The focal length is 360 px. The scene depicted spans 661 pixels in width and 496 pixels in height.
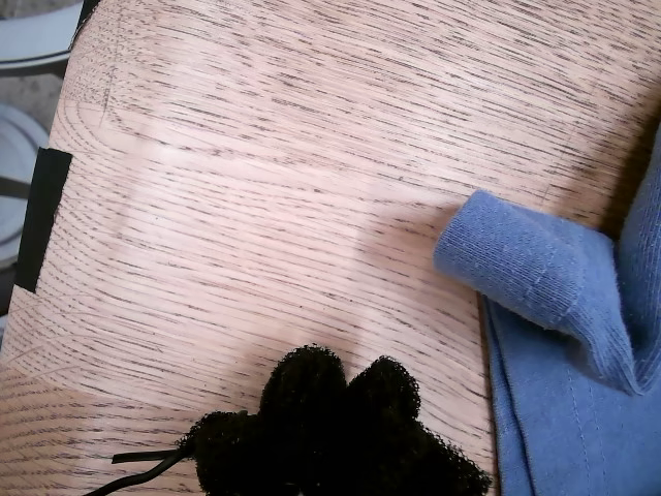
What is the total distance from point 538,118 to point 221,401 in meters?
0.125

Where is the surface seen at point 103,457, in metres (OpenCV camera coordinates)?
(-0.064, 0.060, 0.102)

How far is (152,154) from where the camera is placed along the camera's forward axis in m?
0.102

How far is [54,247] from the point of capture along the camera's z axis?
0.333ft

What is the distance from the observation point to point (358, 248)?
10.6 centimetres

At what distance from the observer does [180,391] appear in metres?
0.103

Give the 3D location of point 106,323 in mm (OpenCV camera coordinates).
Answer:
(-64, 22, 102)

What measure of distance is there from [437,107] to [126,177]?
0.301 feet

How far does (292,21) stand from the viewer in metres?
0.102

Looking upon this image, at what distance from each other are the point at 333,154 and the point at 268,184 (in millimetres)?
21

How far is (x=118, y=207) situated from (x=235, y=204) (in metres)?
0.033

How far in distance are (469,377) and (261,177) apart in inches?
3.36

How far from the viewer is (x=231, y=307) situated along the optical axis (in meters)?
0.104

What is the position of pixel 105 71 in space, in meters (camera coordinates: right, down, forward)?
(-0.064, -0.049, 0.101)

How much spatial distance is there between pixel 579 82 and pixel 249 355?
0.421ft

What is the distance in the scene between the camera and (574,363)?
10.0 centimetres

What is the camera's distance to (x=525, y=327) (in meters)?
0.102

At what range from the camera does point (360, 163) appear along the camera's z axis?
0.105 metres
